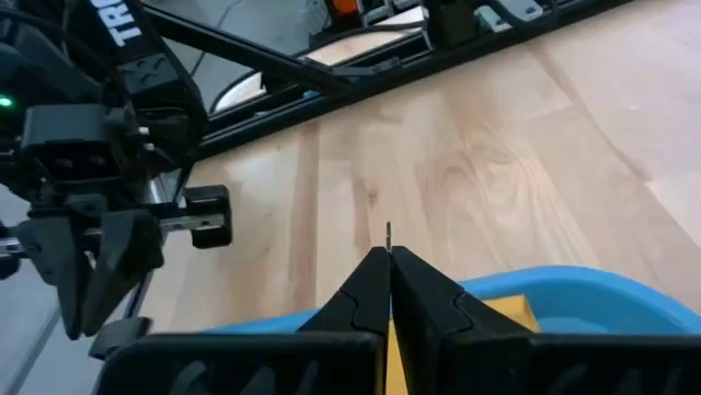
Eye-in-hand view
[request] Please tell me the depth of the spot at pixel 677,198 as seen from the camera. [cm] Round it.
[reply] 21 cm.
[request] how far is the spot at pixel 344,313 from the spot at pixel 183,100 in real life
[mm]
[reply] 295 mm
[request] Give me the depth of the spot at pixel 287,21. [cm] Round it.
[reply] It's about 309 cm away.
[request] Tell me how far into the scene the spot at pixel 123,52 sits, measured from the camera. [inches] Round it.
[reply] It's 11 in away.
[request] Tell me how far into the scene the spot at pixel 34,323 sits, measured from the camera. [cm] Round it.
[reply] About 180 cm from the camera.
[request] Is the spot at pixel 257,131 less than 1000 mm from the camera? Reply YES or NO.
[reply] YES.
